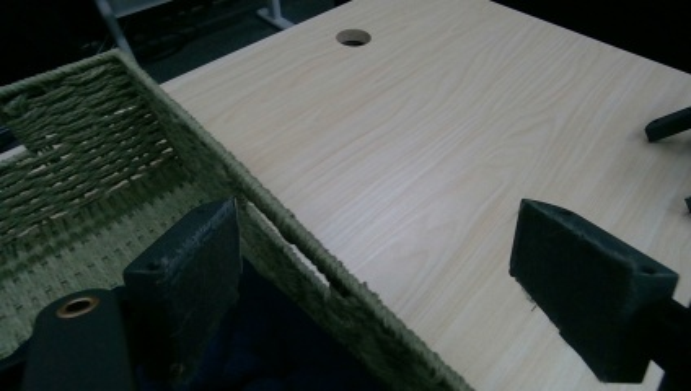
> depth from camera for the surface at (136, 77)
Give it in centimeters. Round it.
25 centimeters
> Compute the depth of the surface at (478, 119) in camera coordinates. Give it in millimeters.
394 millimeters
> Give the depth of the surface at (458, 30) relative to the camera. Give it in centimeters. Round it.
51 centimeters
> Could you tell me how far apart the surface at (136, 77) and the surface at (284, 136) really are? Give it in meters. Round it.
0.15 meters
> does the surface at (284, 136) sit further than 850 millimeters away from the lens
No
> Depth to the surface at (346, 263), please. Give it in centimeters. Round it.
28 centimeters
